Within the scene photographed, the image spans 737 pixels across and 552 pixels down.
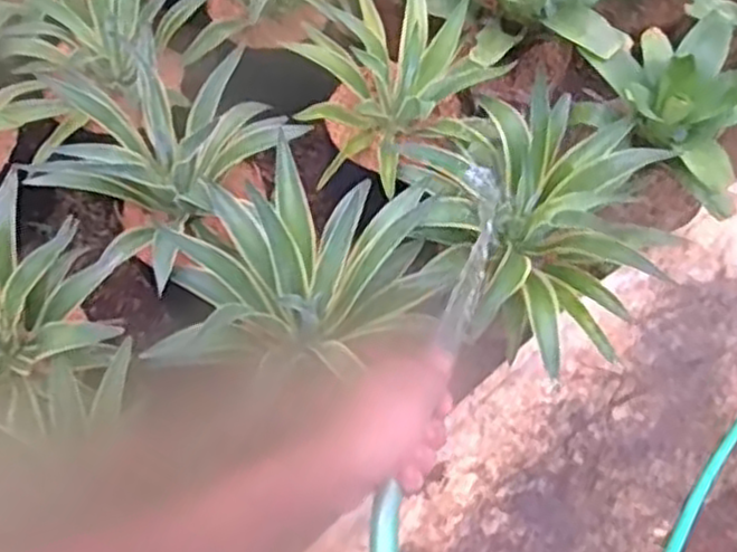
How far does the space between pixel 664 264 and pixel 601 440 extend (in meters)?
0.396

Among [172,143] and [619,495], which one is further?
[619,495]

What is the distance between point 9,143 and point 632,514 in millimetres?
1242

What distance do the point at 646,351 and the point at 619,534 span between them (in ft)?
1.120

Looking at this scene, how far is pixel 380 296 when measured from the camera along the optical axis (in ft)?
4.130

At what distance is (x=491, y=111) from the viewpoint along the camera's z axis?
1.325m

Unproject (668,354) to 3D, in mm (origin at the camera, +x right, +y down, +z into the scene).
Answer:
(574, 147, 1597)

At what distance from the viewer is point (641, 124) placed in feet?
4.503

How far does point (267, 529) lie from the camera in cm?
53.7

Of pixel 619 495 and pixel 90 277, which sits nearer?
pixel 90 277

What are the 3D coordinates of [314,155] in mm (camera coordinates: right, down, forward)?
(-110, -250, 1688)

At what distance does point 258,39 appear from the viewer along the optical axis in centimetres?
157.4

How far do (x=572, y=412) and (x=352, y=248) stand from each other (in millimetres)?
608

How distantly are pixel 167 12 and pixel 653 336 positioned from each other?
3.613ft

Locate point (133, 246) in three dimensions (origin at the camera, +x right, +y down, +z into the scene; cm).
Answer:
(-35.8, -4.8, 127.1)

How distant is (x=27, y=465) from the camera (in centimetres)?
117.3

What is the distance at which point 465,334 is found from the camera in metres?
1.202

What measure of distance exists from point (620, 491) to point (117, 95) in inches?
44.56

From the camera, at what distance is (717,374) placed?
1.570 metres

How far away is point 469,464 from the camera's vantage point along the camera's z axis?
58.90 inches
